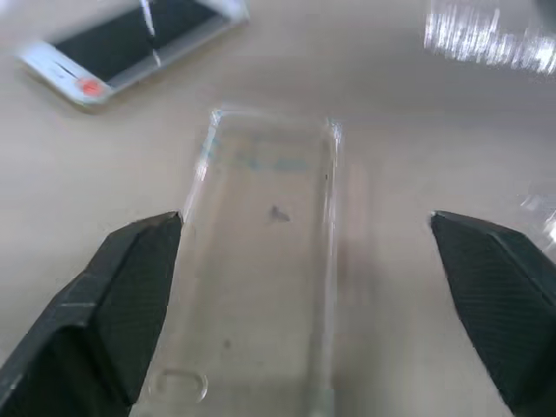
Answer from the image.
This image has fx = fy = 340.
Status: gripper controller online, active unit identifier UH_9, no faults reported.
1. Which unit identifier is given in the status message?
UH_9
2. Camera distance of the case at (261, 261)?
123 mm
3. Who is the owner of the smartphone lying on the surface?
The photo cannot tell.
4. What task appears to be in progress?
Apparently grasping a clear, case-like object.
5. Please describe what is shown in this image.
Two black gripper fingers are positioned on either side of a clear, rectangular object resembling a phone case on a pale surface, with a white-framed smartphone behind it and shiny, transparent material at the right.
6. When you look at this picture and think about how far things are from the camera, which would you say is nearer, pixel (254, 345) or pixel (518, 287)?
pixel (518, 287)
